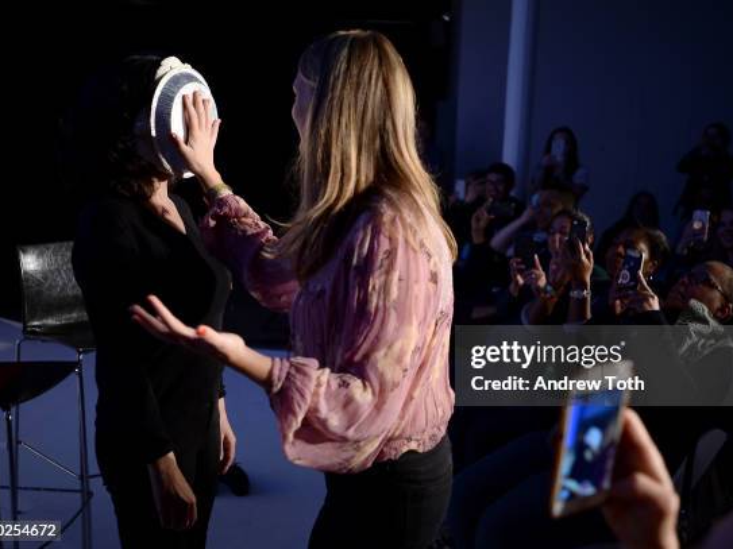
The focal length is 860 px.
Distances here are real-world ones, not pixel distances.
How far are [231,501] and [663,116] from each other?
514cm

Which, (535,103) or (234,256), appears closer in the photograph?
(234,256)

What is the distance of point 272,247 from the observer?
1.45 m

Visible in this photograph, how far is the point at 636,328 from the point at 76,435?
2.16 meters

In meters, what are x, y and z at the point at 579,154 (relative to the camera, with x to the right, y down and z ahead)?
(1.68, -0.95, 6.74)

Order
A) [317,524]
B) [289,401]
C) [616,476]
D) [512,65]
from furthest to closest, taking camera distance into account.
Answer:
1. [512,65]
2. [317,524]
3. [289,401]
4. [616,476]

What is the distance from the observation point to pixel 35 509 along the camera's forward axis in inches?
106

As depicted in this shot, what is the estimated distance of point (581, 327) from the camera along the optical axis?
102 inches

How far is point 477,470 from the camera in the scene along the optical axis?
230 cm

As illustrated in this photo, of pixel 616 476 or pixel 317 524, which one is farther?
pixel 317 524

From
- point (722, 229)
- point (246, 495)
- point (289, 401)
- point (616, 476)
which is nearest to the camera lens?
point (616, 476)

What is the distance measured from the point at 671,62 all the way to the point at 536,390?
189 inches

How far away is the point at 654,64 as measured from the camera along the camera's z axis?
21.7 ft

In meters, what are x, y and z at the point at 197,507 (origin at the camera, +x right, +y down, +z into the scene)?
(-0.29, 0.41, 1.51)

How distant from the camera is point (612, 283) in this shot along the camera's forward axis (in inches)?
119

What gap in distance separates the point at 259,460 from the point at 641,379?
5.10ft

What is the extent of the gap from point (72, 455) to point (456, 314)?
1517mm

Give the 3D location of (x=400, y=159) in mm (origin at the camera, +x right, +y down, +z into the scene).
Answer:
(47, -161, 1200)

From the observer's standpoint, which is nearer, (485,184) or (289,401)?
(289,401)

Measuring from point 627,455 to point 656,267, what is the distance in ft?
8.48

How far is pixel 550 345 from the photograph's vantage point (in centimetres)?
279

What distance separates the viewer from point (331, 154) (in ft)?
3.85

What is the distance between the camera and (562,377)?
2.62 metres
